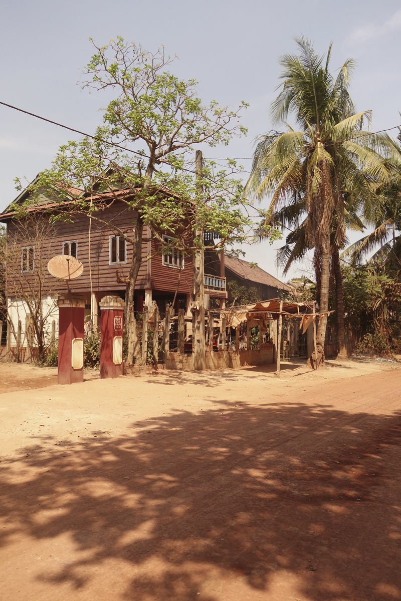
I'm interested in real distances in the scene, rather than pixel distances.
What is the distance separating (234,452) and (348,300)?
18701 mm

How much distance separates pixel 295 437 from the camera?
22.0 ft

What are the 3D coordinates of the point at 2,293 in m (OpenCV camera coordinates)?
(-11.00, -0.40, 24.66)

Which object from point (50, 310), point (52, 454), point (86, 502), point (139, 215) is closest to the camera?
point (86, 502)

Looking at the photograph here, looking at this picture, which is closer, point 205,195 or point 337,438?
point 337,438

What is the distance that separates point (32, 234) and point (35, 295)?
6364 millimetres

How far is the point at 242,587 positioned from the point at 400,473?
302cm

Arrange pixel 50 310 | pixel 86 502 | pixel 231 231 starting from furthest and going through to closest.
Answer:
pixel 50 310 > pixel 231 231 > pixel 86 502

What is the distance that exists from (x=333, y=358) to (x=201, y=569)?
20226 millimetres

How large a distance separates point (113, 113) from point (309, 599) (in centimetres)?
1448

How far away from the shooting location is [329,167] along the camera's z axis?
57.9 ft

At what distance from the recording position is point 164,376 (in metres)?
13.8

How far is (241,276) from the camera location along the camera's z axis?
3152cm

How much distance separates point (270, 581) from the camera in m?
2.97

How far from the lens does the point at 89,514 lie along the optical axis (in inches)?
160

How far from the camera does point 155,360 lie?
14586 mm

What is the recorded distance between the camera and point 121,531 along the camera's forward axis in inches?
145

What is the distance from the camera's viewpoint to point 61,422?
25.4ft

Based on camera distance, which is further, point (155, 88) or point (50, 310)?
point (50, 310)

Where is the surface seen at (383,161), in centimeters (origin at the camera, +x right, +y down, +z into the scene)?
(759, -578, 1847)

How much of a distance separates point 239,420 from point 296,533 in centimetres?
442

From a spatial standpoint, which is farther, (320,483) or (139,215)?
(139,215)

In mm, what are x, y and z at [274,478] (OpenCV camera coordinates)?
(824, 1973, 4922)
